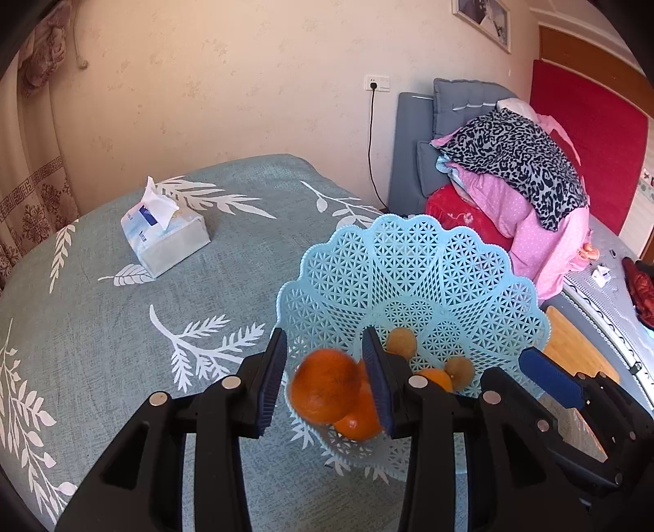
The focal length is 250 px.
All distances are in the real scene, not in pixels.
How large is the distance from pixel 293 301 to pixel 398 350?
87 millimetres

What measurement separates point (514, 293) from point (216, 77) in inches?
44.22

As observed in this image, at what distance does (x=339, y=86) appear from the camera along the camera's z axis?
99.1 cm

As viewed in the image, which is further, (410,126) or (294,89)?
(410,126)

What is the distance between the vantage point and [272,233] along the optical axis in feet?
1.023

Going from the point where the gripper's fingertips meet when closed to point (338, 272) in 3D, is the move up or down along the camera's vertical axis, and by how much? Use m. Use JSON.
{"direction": "up", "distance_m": 0.033}

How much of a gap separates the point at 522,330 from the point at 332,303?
0.558 feet

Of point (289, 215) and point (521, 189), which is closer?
point (289, 215)

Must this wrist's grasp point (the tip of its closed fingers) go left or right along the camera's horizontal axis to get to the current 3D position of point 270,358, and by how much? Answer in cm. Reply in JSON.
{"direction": "left", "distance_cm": 2.1}

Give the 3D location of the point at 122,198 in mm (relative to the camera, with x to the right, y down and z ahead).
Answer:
(-377, -135, 346)

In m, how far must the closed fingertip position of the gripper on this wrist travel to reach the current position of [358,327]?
0.092

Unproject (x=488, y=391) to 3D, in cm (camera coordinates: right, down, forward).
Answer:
(5.7, 4.2, 6.6)

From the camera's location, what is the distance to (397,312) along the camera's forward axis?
22.2 centimetres

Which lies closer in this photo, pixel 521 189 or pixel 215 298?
pixel 215 298

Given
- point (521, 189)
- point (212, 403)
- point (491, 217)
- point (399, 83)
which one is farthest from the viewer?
point (399, 83)

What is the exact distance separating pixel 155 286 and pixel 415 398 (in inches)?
11.04

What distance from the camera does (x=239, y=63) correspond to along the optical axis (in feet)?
2.361

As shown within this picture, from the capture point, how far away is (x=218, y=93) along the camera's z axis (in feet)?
2.510

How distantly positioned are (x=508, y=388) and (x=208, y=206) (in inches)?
16.46

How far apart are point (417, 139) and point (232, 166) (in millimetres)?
1219

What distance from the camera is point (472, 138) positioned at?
1074mm

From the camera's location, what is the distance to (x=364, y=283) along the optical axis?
0.232 meters

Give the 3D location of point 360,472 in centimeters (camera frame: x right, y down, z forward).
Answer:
(2.5, 13.9, 13.1)

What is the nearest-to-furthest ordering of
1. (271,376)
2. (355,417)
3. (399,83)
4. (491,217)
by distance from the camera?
(271,376), (355,417), (491,217), (399,83)

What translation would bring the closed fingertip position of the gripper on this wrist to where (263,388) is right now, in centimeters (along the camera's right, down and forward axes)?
(-2.1, 0.6, -5.2)

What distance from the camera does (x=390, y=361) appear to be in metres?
0.094
